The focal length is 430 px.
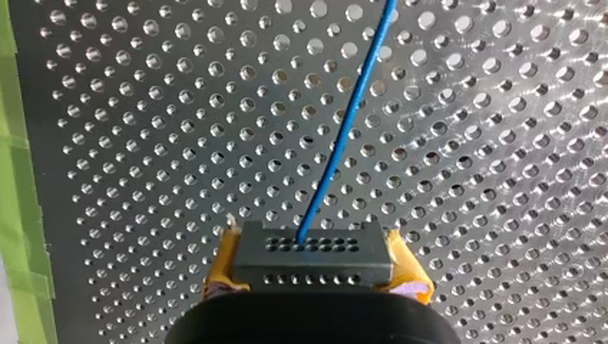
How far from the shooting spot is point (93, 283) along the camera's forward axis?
37.0cm

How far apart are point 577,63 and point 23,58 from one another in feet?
1.10

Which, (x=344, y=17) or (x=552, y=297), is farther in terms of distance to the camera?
(x=552, y=297)

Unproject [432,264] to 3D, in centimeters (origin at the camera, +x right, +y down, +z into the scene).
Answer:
(9.2, 5.8, 31.4)

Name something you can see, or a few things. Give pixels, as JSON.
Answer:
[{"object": "thin blue cable", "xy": [344, 129]}]

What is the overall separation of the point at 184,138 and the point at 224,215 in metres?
0.06

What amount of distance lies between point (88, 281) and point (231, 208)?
0.16 meters

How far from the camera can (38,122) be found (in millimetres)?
303

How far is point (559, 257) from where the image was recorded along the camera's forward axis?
29.6 centimetres

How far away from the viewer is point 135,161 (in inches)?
12.04

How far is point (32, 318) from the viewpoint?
0.40 m

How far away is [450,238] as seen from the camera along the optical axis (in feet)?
0.98

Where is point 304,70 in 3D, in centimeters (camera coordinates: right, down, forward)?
(-0.1, -6.8, 26.0)

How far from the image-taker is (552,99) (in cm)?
24.8

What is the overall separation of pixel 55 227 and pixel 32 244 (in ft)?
0.11

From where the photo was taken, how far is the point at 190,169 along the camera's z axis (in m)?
0.30

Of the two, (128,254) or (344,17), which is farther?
(128,254)
